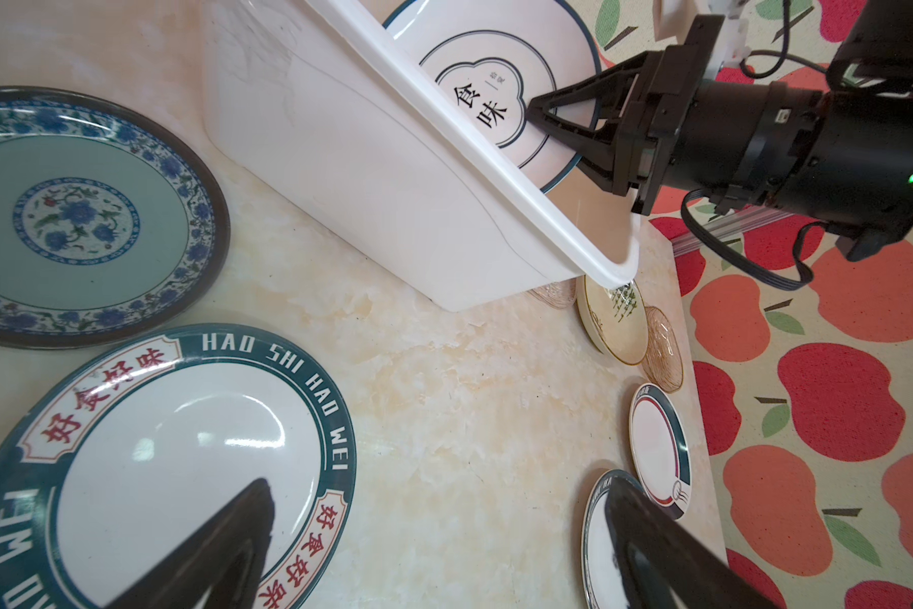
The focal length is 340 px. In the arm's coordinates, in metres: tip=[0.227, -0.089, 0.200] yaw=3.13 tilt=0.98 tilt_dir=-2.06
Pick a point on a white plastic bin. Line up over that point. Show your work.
White plastic bin: pixel (326, 113)
Going straight down, the gripper lands at: (281, 463)
Gap right in the picture: about -0.028 m (as if seen from straight overhead; perspective puts the point's pixel right of the landing spot)
Gap up in the picture: about 0.180 m
Picture right, in the arm's axes = (cos(yaw), sin(yaw)) = (cos(3.13), sin(3.13)) = (-1.000, 0.012)
Picture up, in the arm's axes = (-sin(yaw), cos(yaw)) = (-0.012, -1.000)
Move = gap right * picture right + gap up * picture up = -0.028 * (-1.000, 0.012) + 0.180 * (-0.012, -1.000) = (0.026, -0.180) m
New position = tip + move = (0.227, -0.089) + (0.026, -0.180) = (0.253, -0.269) m
Length of the move = sqrt(0.026^2 + (-0.180)^2) = 0.182 m
Lined up to begin with (within 0.02 m)? 0.182 >= 0.02, so no
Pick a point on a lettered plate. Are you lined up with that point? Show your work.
Lettered plate: pixel (208, 407)
Going straight down, the gripper lands at: (281, 463)
Gap right in the picture: about -0.050 m
Gap up in the picture: about 0.032 m
Picture right, in the arm's axes = (cos(yaw), sin(yaw)) = (cos(3.13), sin(3.13)) = (-1.000, 0.012)
Picture up, in the arm's axes = (-sin(yaw), cos(yaw)) = (-0.012, -1.000)
Move = gap right * picture right + gap up * picture up = -0.050 * (-1.000, 0.012) + 0.032 * (-0.012, -1.000) = (0.050, -0.033) m
New position = tip + move = (0.227, -0.089) + (0.050, -0.033) = (0.277, -0.122) m
Length of the move = sqrt(0.050^2 + (-0.033)^2) = 0.060 m
Lined up (within 0.02 m)? 0.060 >= 0.02, so no
